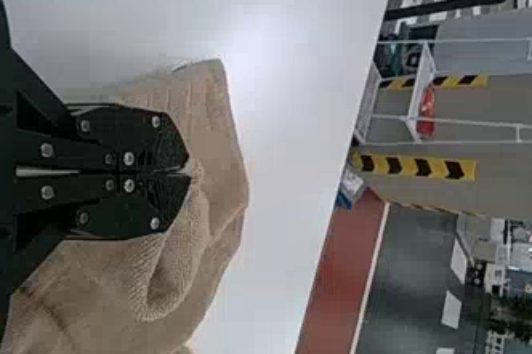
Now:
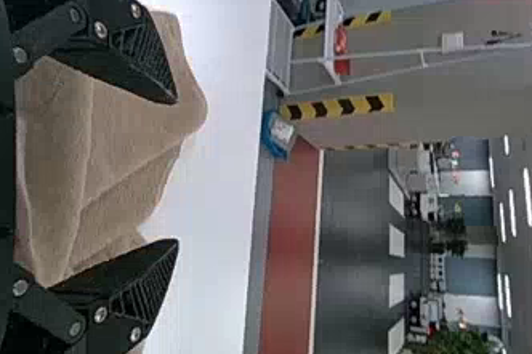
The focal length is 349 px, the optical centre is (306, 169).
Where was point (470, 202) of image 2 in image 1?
out of view
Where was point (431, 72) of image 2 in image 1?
[527, 149]
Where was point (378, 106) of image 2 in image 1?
[458, 173]
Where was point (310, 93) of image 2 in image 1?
[386, 147]
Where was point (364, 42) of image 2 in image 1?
[454, 104]
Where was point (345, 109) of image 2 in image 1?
[421, 170]
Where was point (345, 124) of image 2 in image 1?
[418, 184]
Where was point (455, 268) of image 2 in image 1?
out of view
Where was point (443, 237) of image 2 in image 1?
[505, 315]
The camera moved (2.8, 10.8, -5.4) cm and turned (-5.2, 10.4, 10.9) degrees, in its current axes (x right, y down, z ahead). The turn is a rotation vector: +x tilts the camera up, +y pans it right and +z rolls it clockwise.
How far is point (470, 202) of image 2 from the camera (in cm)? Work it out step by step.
Same point in image 1: out of view, so can't triangulate
Depth by eye ≈ 1300.3 cm
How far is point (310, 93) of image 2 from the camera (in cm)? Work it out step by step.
Same point in image 1: (386, 147)
Lens distortion: small
With the camera's turn undone = (386, 147) rotated by (5.2, -10.4, -10.9) degrees = (314, 107)
Shift in y = 107 - 93 = 14 px
Pixels from centre = 107 - 169 = -62 px
Depth = (focal length × move down - pixels from centre × move ahead) / shift = (349 × 10.8 - (-62) × (-5.4)) / 14 = (3769.2 - 334.8) / 14 = 3434.4 / 14 = 245.3 cm
